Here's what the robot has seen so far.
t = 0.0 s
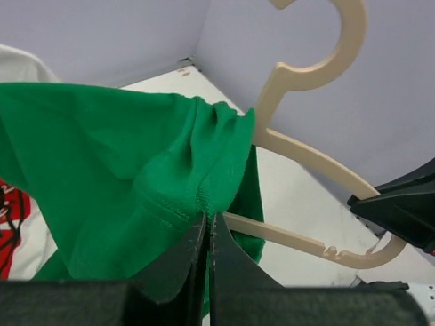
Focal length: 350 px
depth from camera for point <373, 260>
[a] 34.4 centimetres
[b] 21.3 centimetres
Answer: [a]
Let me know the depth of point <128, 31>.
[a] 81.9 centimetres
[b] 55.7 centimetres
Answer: [a]
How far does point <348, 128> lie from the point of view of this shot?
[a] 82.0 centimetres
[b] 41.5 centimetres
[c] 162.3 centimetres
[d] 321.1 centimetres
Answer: [a]
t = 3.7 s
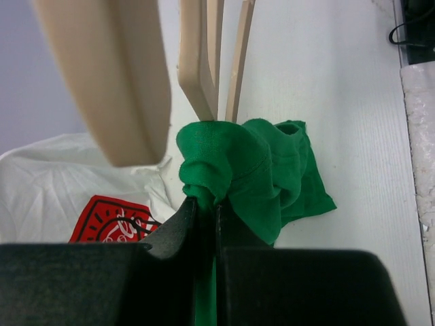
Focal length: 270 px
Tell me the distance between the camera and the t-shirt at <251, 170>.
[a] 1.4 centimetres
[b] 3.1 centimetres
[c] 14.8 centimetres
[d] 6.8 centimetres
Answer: [c]
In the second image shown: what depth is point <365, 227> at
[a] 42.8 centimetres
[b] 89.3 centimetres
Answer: [a]
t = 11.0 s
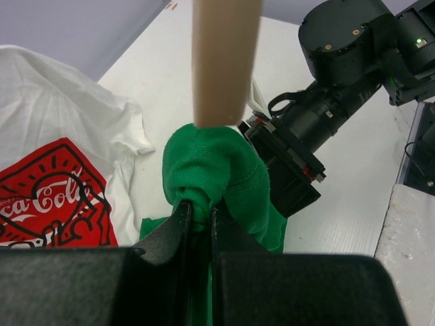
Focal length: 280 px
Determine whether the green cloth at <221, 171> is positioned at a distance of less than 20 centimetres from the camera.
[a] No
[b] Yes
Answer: [b]
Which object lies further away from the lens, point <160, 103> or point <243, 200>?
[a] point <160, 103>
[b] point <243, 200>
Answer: [a]
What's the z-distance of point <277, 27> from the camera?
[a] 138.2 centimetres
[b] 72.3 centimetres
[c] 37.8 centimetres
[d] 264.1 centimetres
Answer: [b]
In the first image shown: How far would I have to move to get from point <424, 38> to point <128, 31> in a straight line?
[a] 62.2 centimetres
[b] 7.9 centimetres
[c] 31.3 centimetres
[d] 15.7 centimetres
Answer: [a]
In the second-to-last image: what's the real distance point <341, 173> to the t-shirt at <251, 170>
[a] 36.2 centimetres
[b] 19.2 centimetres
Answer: [a]
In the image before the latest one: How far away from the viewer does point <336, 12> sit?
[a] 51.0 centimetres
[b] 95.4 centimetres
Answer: [a]
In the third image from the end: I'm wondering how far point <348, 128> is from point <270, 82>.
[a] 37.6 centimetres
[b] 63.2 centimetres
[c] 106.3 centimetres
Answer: [b]
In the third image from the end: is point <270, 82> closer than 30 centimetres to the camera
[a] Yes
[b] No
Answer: [a]
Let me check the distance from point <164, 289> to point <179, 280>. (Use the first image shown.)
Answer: 0.7 centimetres.
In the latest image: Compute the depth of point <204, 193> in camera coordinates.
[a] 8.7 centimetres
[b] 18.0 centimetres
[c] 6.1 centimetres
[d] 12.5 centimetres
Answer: [d]
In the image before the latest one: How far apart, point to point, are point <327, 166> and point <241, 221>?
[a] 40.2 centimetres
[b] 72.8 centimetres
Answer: [a]
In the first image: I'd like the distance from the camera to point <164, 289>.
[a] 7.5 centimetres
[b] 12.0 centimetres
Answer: [a]
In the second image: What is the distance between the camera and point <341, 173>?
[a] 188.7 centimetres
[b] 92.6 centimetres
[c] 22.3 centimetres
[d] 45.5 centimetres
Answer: [d]
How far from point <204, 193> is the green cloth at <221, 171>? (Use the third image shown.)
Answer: 1.3 centimetres.
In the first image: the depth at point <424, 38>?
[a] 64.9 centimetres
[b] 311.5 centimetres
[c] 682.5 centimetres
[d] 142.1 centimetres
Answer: [a]
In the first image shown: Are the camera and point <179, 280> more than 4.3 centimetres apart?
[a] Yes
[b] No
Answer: [a]
